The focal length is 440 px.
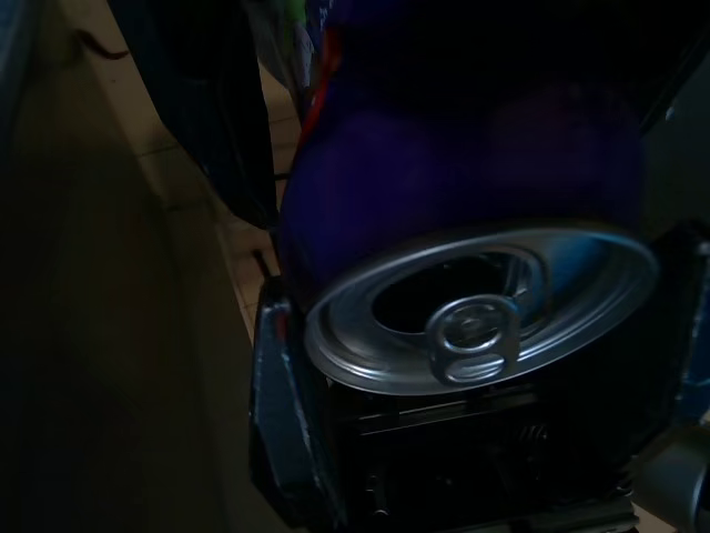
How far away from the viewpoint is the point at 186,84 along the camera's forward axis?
0.065 m

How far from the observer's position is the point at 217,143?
0.073 m

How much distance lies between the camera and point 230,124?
0.239 feet
